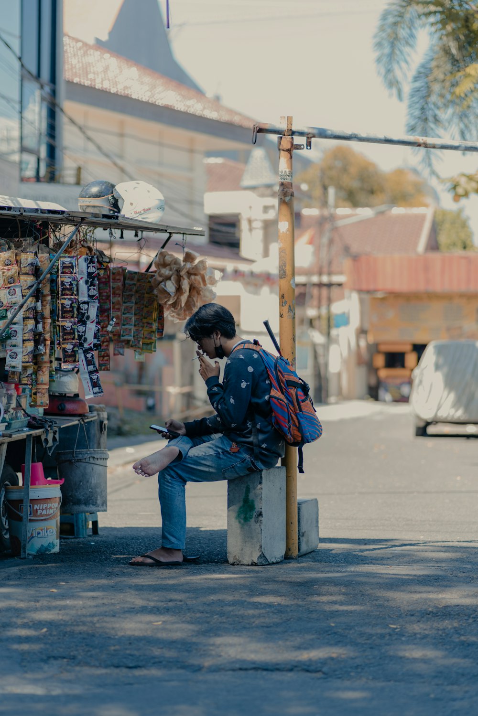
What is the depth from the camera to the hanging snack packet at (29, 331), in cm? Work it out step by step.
Opposite edges: (29, 318), (28, 340)
Real size across the line of sight ≈ 14.6 cm
Apparent size = √((29 − 28)² + (340 − 318)²) = 22 px
Focal length ≈ 2030 px
Distance = focal length × real size ÷ apparent size = 2030 × 14.6 ÷ 22 = 1347.2 cm
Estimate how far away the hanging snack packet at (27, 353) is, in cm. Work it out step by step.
Opposite edges: (28, 340), (27, 365)
Real size across the line of sight ≈ 16.7 cm
Apparent size = √((28 − 27)² + (365 − 340)²) = 25 px
Distance = focal length × real size ÷ apparent size = 2030 × 16.7 ÷ 25 = 1356.0 cm
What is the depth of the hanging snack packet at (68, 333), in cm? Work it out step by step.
Opposite edges: (68, 319), (68, 343)
Real size across the line of sight ≈ 16.5 cm
Apparent size = 343 − 319 = 24 px
Distance = focal length × real size ÷ apparent size = 2030 × 16.5 ÷ 24 = 1395.6 cm
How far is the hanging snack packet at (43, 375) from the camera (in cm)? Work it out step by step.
Opposite edges: (43, 364), (43, 387)
Real size across the line of sight ≈ 15.5 cm
Apparent size = 387 − 364 = 23 px
Distance = focal length × real size ÷ apparent size = 2030 × 15.5 ÷ 23 = 1368.0 cm
